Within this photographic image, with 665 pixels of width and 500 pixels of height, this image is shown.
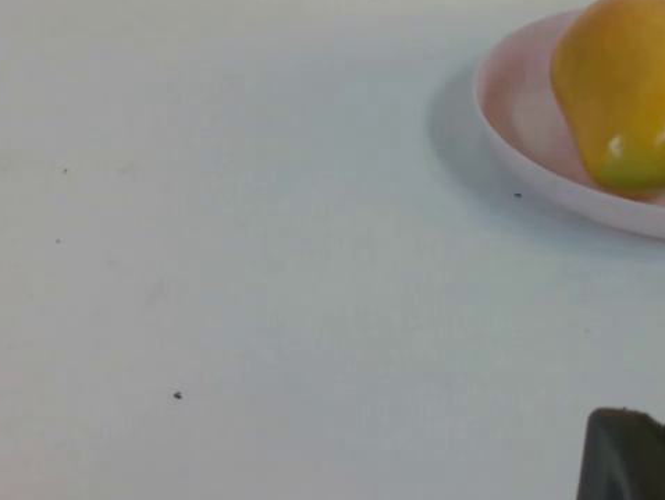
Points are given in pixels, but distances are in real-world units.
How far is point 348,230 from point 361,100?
0.108m

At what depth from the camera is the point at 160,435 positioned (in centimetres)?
27.2

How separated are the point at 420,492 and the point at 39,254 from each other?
0.187 metres

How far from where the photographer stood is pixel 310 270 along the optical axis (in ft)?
1.097

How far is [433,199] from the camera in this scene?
371 millimetres

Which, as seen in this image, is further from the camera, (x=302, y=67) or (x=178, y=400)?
(x=302, y=67)

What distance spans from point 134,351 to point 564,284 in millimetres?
164

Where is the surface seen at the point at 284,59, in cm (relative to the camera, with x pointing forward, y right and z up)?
(47.5, -2.7, 10.5)

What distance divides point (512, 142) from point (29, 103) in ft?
0.800

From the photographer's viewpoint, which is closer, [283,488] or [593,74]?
[283,488]

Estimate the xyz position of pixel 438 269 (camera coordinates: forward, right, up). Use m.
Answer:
(0.334, 0.042, -0.008)

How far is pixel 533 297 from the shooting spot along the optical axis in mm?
320

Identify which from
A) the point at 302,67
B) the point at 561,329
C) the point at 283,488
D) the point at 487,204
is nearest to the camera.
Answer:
the point at 283,488

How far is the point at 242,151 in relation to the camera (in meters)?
0.403

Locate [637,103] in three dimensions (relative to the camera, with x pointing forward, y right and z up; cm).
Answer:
(32.3, 11.4, 5.4)

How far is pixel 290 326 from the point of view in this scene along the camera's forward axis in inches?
12.21

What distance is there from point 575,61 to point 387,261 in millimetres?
114

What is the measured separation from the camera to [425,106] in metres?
0.432

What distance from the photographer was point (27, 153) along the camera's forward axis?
0.404 metres

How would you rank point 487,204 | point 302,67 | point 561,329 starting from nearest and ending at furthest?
point 561,329 → point 487,204 → point 302,67

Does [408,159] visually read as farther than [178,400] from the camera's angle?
Yes

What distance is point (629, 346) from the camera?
0.300 meters

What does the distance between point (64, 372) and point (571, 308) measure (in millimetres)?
185
